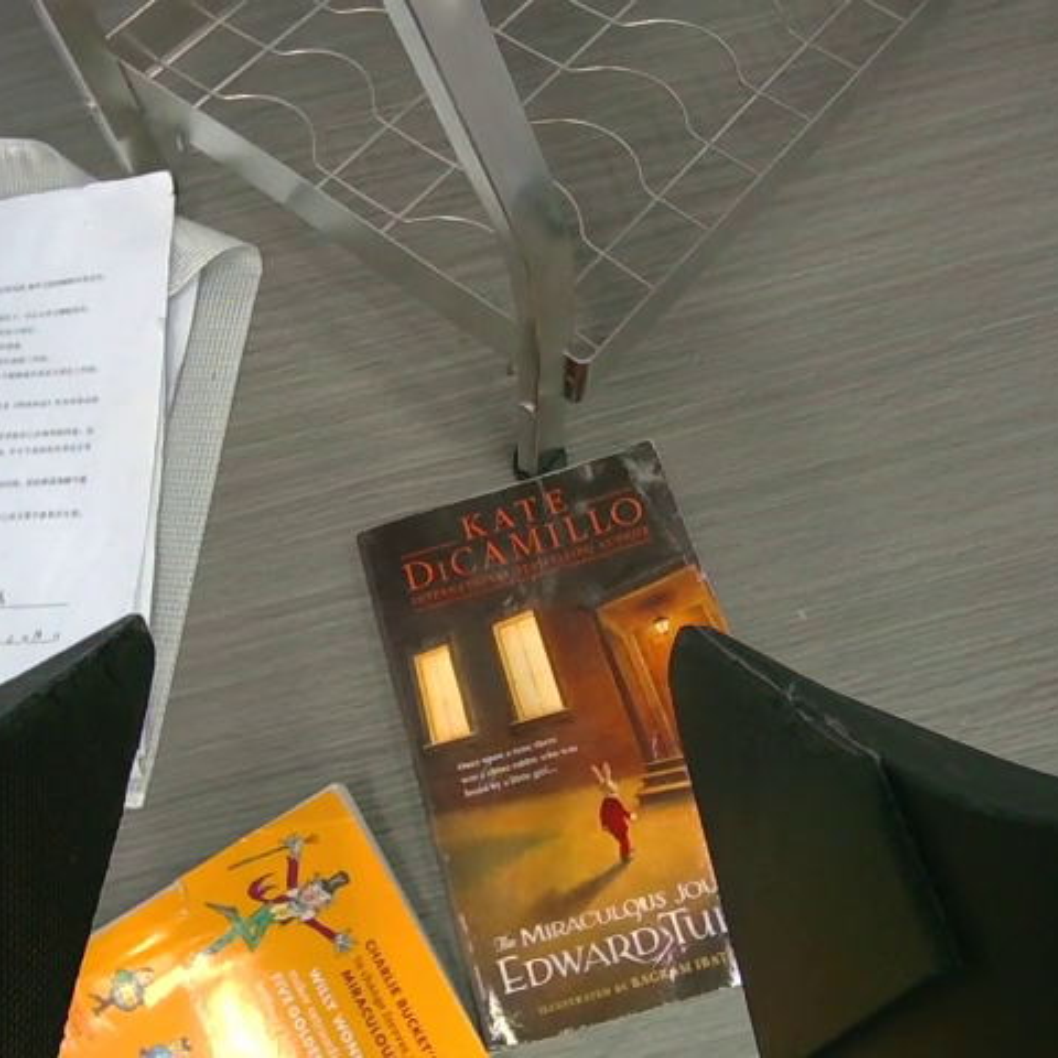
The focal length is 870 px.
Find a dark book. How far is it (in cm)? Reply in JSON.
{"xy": [547, 706], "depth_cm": 32.5}
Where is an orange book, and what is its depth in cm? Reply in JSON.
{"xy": [263, 951], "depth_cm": 30.1}
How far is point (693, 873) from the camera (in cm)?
29.8
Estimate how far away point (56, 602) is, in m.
0.371
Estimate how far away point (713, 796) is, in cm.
13.1
